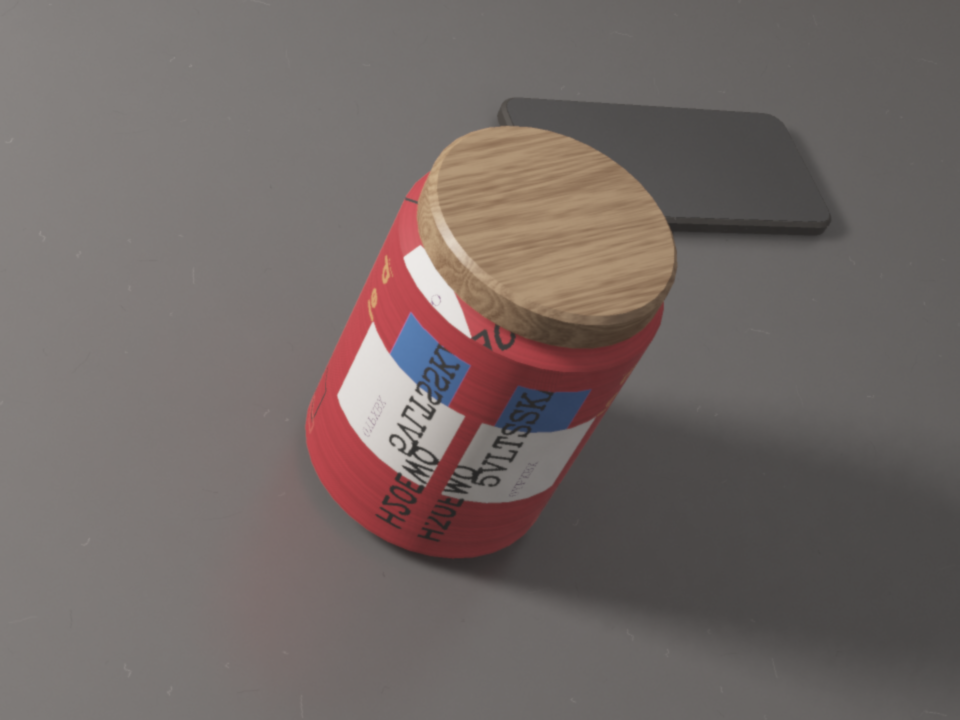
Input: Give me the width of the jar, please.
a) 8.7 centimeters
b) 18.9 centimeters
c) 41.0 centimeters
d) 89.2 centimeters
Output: a) 8.7 centimeters
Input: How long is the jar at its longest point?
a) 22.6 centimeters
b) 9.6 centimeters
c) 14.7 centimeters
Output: c) 14.7 centimeters
